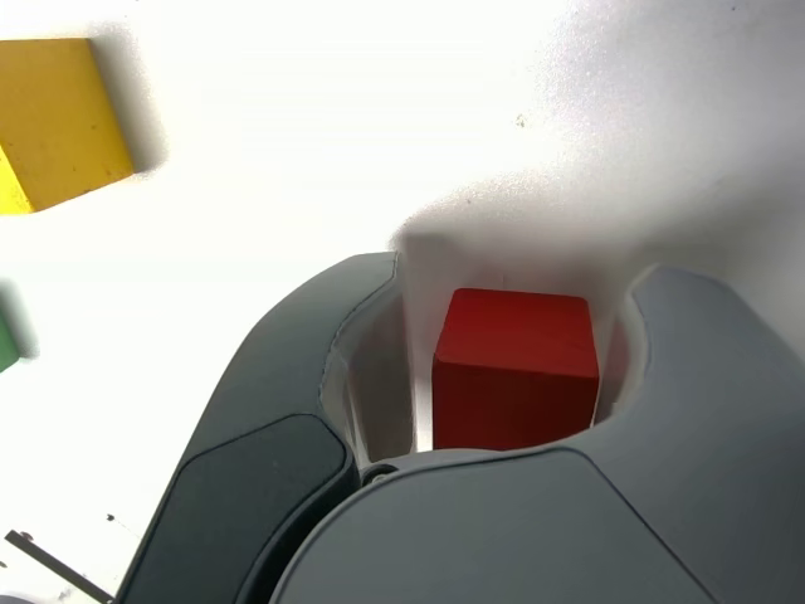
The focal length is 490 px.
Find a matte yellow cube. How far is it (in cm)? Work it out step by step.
Location: (63, 145)
Edge pixels: (66, 39), (66, 199)
Size in the image = 199 − 39 = 160 px
Physical size ≈ 4.5 cm
Depth = focal length × physical size ÷ size in the image = 490 × 4.5 ÷ 160 = 13.8 cm
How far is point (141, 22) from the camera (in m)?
0.138
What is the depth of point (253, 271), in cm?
17.2
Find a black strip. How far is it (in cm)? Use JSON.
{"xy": [52, 566], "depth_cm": 33.3}
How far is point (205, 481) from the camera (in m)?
0.067
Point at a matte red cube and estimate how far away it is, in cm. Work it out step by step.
Location: (516, 365)
Edge pixels: (433, 369), (598, 369)
Size in the image = 598 − 433 = 165 px
Physical size ≈ 3.7 cm
Depth = focal length × physical size ÷ size in the image = 490 × 3.7 ÷ 165 = 11.0 cm
